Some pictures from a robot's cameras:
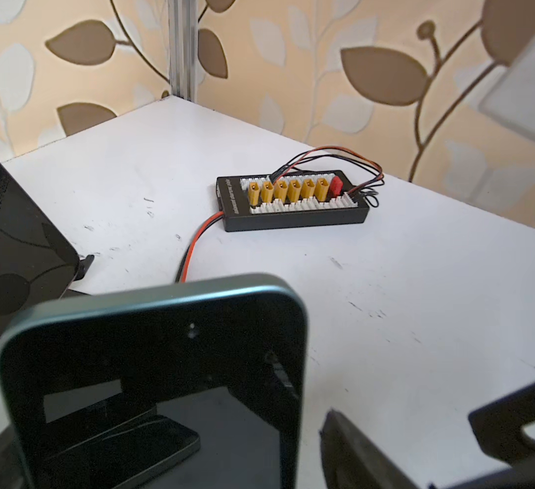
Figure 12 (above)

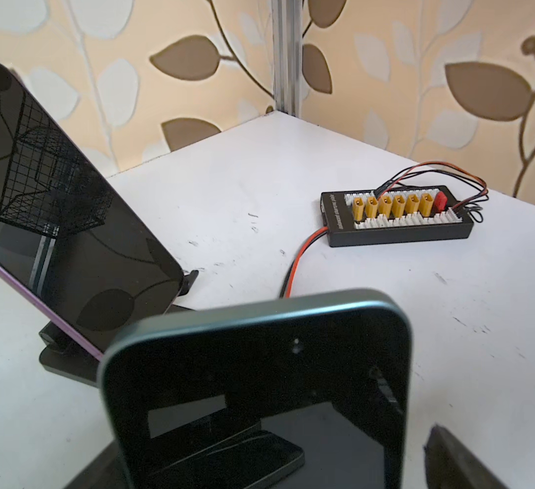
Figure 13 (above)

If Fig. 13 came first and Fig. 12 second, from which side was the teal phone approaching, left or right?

right

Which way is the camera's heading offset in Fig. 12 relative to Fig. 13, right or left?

right

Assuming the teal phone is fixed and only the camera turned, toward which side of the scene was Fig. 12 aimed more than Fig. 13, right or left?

right

